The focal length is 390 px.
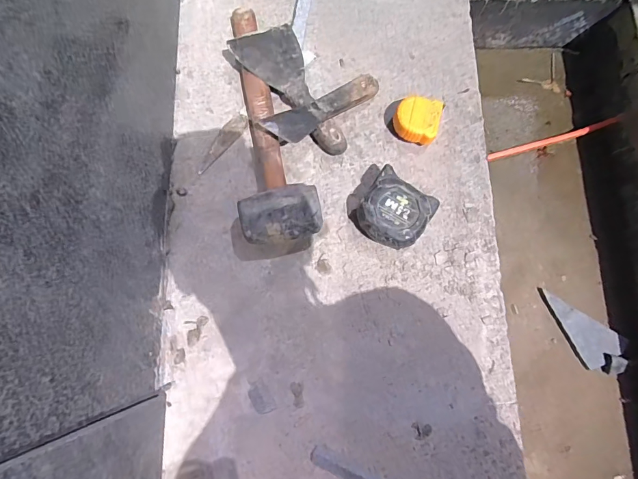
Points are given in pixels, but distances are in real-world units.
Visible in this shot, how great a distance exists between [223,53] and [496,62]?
1168mm

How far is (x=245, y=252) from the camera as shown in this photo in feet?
1.65

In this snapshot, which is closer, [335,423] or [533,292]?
[335,423]

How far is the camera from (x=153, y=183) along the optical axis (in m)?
0.47

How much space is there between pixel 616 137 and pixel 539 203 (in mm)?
286

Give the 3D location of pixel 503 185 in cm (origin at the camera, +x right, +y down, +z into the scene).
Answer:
(60.8, -17.6, 125.9)

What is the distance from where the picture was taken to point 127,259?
1.332 ft

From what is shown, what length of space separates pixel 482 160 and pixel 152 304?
1.488 feet

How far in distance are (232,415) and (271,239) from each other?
0.21 meters

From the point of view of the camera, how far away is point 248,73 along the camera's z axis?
0.52 meters

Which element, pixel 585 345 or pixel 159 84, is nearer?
pixel 159 84

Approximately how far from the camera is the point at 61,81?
31.4 centimetres

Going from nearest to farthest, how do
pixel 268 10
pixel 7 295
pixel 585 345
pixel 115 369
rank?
pixel 7 295, pixel 115 369, pixel 268 10, pixel 585 345

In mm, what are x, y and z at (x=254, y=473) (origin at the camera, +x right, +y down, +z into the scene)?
(-74, 267, 450)

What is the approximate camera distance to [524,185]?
4.156 ft

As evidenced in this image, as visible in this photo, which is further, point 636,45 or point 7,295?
point 636,45

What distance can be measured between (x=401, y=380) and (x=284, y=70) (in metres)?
0.43

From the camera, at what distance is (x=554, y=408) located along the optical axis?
112.3 cm

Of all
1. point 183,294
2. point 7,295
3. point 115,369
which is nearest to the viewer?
point 7,295

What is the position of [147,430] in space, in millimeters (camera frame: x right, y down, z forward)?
(-178, 199, 414)

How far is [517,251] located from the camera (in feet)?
3.99

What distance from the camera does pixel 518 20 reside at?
4.155ft

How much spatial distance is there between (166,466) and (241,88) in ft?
1.59
